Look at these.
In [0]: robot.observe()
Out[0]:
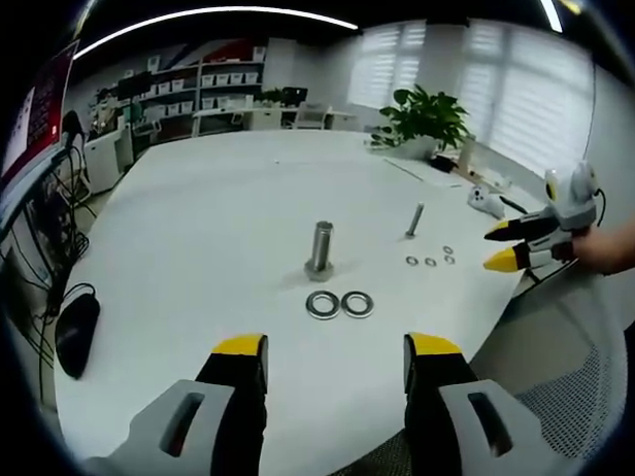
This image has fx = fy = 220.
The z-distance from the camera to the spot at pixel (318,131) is 110.2 cm.
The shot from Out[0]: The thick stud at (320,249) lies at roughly 23.0 cm from the camera.
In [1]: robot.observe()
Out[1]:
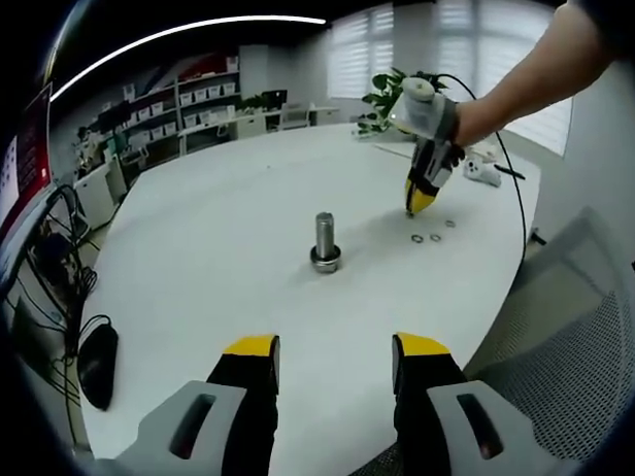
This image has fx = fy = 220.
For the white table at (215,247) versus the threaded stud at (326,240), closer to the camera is the threaded stud.
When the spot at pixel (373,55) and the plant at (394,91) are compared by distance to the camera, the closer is the plant at (394,91).
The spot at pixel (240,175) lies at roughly 53.3 cm from the camera.
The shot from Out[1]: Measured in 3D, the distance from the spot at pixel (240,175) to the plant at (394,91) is 77.3 cm.
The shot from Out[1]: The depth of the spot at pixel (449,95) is 173.6 cm.
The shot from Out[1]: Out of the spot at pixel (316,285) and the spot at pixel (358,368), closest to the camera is the spot at pixel (358,368).
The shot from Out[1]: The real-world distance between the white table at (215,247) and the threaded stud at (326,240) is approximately 17.3 cm.
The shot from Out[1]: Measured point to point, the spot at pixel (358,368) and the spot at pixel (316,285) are 10.3 cm apart.
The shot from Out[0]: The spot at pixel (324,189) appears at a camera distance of 46.0 cm.
